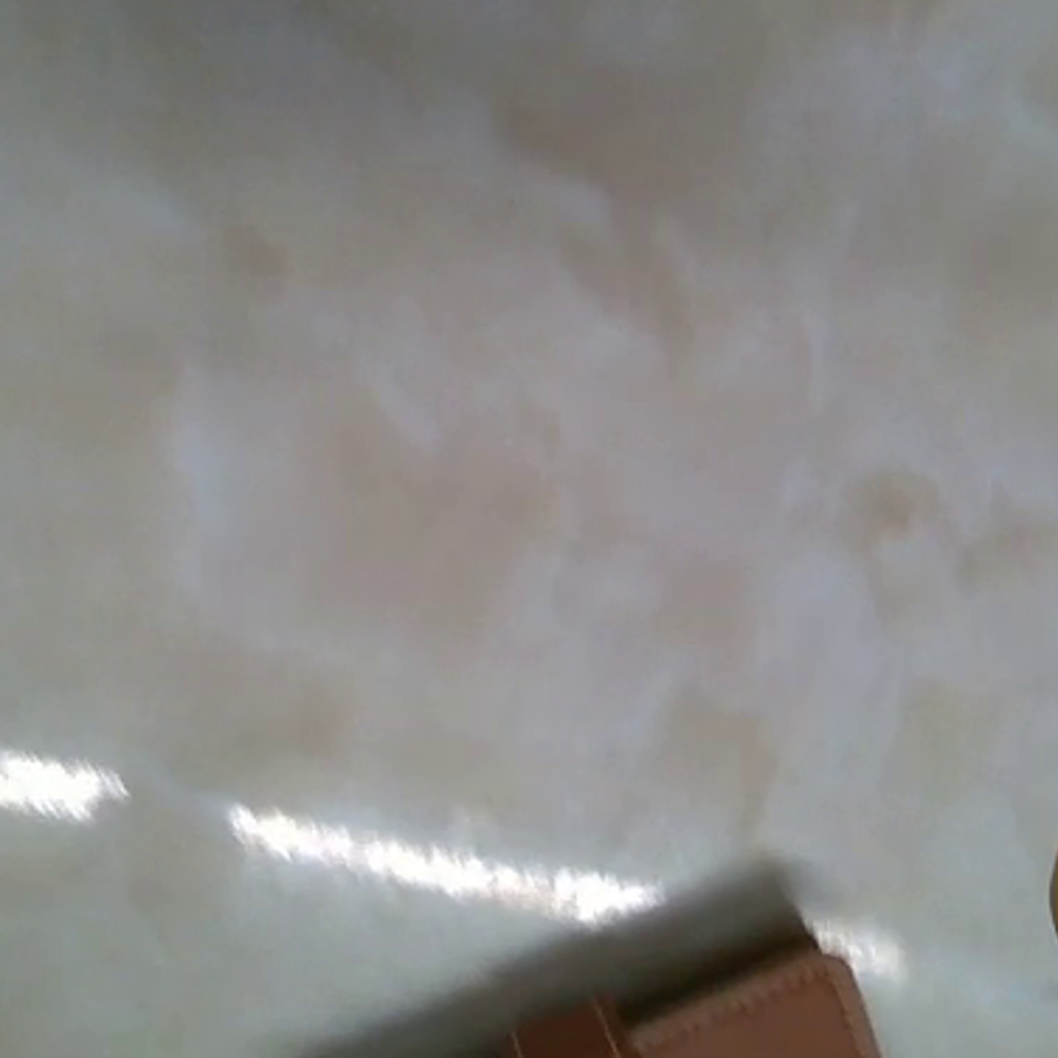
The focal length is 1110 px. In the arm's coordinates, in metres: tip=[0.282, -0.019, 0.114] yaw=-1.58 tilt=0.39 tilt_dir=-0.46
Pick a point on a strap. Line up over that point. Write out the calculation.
Strap: pixel (575, 1056)
Where the gripper would land: (400, 569)
Offset right in the picture: about 0.029 m
Offset up in the picture: about -0.085 m
Picture right, in the arm's axes = (cos(yaw), sin(yaw)) = (cos(-1.58), sin(-1.58)) = (-0.009, -1.000)
Picture up, in the arm's axes = (-sin(yaw), cos(yaw)) = (1.000, -0.009)
Move = offset right * picture right + offset up * picture up = 0.029 * (-0.009, -1.000) + (-0.085) * (1.000, -0.009) = (-0.085, -0.028) m
Goal = tip + move = (0.282, -0.019) + (-0.085, -0.028) = (0.197, -0.047) m
Distance to move = sqrt((-0.085)^2 + (-0.028)^2) = 0.089 m
Already lined up (within 0.02 m)? 0.089 >= 0.02, so no
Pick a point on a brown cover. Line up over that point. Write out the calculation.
Brown cover: pixel (780, 1031)
Where the gripper would land: (400, 569)
Offset right in the picture: about 0.067 m
Offset up in the picture: about -0.083 m
Picture right, in the arm's axes = (cos(yaw), sin(yaw)) = (cos(-1.58), sin(-1.58)) = (-0.009, -1.000)
Picture up, in the arm's axes = (-sin(yaw), cos(yaw)) = (1.000, -0.009)
Move = offset right * picture right + offset up * picture up = 0.067 * (-0.009, -1.000) + (-0.083) * (1.000, -0.009) = (-0.084, -0.066) m
Goal = tip + move = (0.282, -0.019) + (-0.084, -0.066) = (0.198, -0.085) m
Distance to move = sqrt((-0.084)^2 + (-0.066)^2) = 0.107 m
Already lined up (within 0.02 m)? 0.107 >= 0.02, so no
